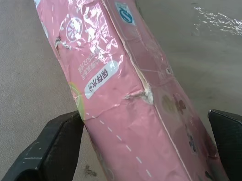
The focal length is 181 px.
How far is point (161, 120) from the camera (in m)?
0.062
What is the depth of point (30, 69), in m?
0.127
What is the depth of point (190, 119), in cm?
8.3
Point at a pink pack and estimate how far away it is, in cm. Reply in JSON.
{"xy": [132, 113], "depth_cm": 6.7}
